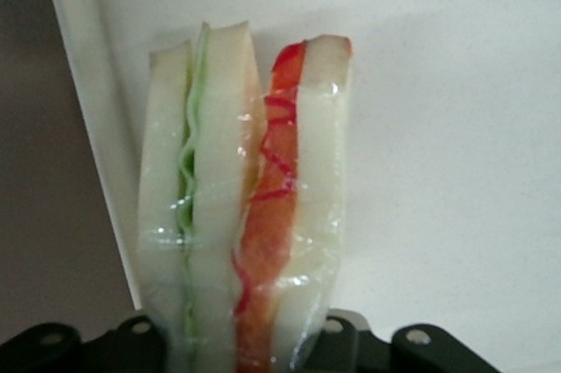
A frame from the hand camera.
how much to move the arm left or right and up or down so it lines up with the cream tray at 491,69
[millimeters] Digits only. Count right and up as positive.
+88, +69
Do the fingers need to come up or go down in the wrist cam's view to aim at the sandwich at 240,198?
up
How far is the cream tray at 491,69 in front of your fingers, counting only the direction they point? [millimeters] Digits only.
33
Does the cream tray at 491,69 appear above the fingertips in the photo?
yes
